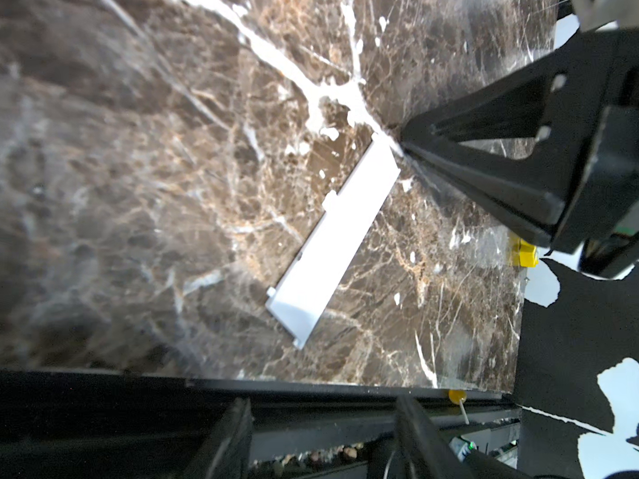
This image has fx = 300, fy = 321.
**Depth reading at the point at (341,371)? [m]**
About 0.135 meters

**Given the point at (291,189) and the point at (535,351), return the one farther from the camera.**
The point at (535,351)

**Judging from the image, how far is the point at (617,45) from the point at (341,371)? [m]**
About 0.153 meters

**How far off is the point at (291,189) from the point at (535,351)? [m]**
About 0.509 meters

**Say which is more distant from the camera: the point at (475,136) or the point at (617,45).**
The point at (475,136)

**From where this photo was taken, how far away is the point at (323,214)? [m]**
About 0.123 meters

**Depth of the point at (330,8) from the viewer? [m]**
About 0.122 meters

